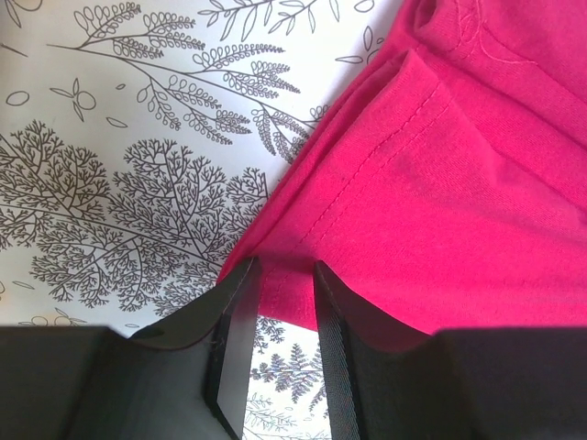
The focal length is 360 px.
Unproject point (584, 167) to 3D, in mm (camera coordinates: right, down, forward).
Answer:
(123, -23, 146)

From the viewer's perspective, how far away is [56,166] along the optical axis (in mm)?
123

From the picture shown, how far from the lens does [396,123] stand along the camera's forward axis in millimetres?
129

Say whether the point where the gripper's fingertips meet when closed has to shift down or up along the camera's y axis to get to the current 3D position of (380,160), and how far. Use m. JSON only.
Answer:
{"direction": "up", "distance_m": 0.042}

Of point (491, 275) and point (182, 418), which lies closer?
point (182, 418)

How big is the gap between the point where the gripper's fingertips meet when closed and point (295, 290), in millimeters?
16

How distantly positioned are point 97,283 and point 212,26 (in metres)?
0.11

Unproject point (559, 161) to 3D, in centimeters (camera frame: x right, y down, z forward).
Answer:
(11.1, -2.5, 14.5)

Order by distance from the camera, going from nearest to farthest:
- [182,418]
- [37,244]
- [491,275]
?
1. [182,418]
2. [37,244]
3. [491,275]

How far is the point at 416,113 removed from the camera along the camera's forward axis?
12.8 cm

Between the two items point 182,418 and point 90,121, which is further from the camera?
point 90,121

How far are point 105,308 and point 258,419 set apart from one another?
0.11m

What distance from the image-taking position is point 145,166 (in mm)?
127

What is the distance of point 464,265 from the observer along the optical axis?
16.5 cm

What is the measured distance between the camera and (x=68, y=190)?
0.13 meters

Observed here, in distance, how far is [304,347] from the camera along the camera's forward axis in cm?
18.2

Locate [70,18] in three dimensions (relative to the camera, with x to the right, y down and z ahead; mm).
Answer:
(-63, -60, 104)

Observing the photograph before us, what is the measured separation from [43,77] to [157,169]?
0.141 feet

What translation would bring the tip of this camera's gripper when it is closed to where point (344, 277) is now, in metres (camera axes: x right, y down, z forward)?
(0.027, 0.006, 0.010)

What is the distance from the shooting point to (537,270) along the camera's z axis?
172 millimetres

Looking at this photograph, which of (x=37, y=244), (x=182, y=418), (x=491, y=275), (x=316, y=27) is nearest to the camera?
(x=182, y=418)

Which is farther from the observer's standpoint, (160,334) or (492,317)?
(492,317)

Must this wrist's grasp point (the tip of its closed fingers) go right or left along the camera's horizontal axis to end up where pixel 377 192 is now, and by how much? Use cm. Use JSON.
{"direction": "right", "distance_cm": 3.7}

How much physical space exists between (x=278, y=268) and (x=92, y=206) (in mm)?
76

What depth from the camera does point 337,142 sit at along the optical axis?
0.428 ft

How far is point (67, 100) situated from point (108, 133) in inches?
0.59

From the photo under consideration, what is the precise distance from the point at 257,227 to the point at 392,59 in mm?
77
